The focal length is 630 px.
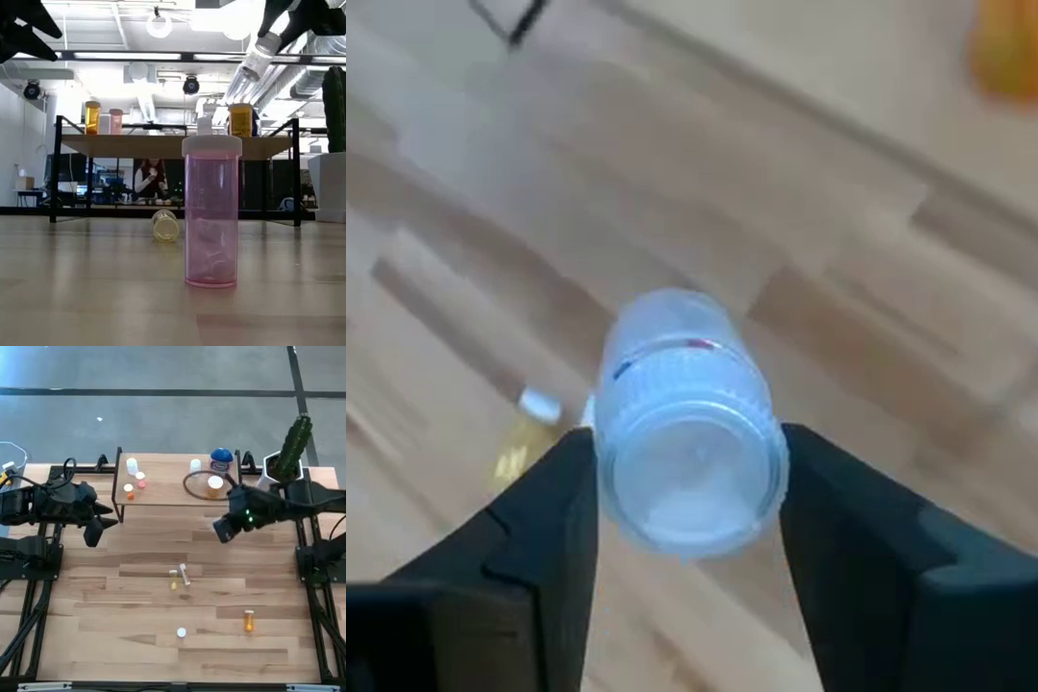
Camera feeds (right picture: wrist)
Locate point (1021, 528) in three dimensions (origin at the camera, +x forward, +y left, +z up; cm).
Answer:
(32.5, -16.3, -9.1)

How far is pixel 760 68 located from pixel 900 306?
171 millimetres

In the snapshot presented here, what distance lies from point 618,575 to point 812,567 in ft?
0.993

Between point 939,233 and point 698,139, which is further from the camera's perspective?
point 698,139

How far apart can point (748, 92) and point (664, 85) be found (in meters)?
0.056

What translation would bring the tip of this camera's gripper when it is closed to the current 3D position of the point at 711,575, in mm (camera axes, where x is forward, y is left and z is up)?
(244, -11, -111)

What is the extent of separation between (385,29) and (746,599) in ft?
1.595

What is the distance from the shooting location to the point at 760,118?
384mm

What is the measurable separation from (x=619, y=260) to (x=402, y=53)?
0.254 meters

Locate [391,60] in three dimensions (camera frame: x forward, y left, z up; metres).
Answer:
(0.457, 0.232, 0.221)

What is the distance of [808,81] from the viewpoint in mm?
224

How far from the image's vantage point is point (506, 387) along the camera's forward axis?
0.397 metres

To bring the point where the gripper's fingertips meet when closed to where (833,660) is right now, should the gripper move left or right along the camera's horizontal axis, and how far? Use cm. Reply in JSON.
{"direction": "right", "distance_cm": 1.8}

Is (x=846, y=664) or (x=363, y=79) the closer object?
(x=846, y=664)

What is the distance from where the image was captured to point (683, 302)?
0.496ft

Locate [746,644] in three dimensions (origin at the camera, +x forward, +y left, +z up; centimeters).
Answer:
(34.5, -2.9, -16.4)

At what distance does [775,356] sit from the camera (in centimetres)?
36.3

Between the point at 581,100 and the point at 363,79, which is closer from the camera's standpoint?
the point at 581,100

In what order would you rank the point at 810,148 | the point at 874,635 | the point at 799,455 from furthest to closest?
the point at 810,148 → the point at 799,455 → the point at 874,635

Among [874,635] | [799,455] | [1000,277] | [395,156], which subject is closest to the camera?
[874,635]

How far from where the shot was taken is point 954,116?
8.29 inches

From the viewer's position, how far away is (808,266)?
0.366 meters

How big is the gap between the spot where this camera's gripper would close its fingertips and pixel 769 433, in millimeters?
18

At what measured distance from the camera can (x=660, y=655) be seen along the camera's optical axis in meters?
0.353

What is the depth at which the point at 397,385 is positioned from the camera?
41.6 centimetres

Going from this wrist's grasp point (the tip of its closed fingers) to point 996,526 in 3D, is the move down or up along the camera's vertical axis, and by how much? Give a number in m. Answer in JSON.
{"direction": "down", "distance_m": 0.072}

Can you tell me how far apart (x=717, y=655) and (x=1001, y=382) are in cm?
21.2
